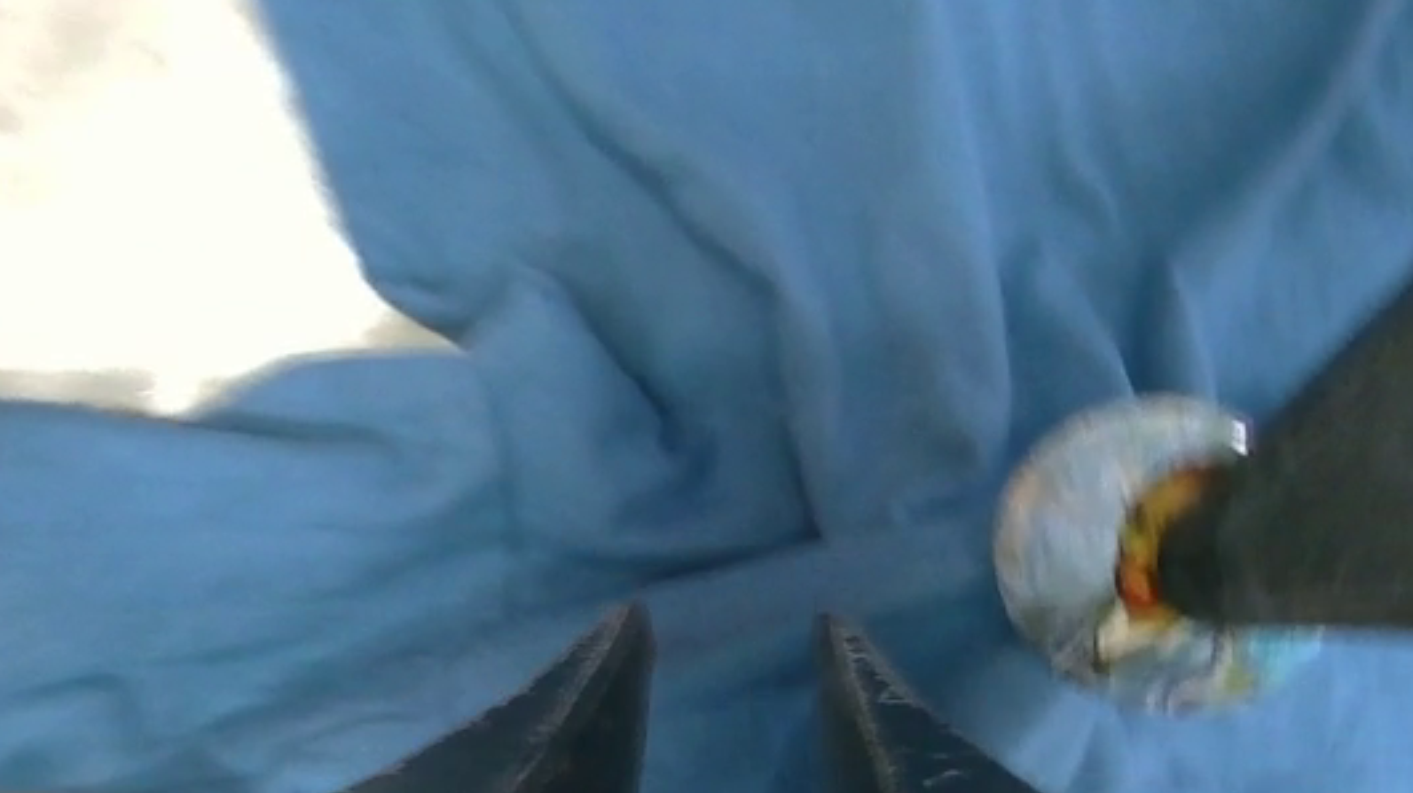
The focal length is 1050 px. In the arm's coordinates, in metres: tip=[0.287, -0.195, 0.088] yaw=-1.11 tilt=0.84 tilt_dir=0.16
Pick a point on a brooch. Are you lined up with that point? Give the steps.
Brooch: at (1095, 546)
Spot straight below the gripper: (639, 567)
Offset right in the picture ≈ 0.044 m
Offset up in the picture ≈ 0.015 m
Picture right, in the arm's axes = (cos(yaw), sin(yaw)) = (cos(-1.11), sin(-1.11)) = (0.445, -0.896)
Picture up, in the arm's axes = (-sin(yaw), cos(yaw)) = (0.896, 0.445)
Move = offset right * picture right + offset up * picture up = 0.044 * (0.445, -0.896) + 0.015 * (0.896, 0.445) = (0.033, -0.033) m
New position = tip + move = (0.287, -0.195) + (0.033, -0.033) = (0.320, -0.228) m
Distance to move = sqrt(0.033^2 + (-0.033)^2) = 0.047 m
Lined up (within 0.02 m)? 0.047 >= 0.02, so no
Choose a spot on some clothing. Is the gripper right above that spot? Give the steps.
Clothing: at (722, 131)
Spot straight below the gripper: (639, 567)
Offset right in the picture ≈ 0.015 m
Offset up in the picture ≈ 0.086 m
Picture right, in the arm's axes = (cos(yaw), sin(yaw)) = (cos(-1.11), sin(-1.11)) = (0.445, -0.896)
Picture up, in the arm's axes = (-sin(yaw), cos(yaw)) = (0.896, 0.445)
Move = offset right * picture right + offset up * picture up = 0.015 * (0.445, -0.896) + 0.086 * (0.896, 0.445) = (0.084, 0.025) m
New position = tip + move = (0.287, -0.195) + (0.084, 0.025) = (0.371, -0.170) m
Distance to move = sqrt(0.084^2 + 0.025^2) = 0.088 m
Lined up (within 0.02 m)? 0.088 >= 0.02, so no
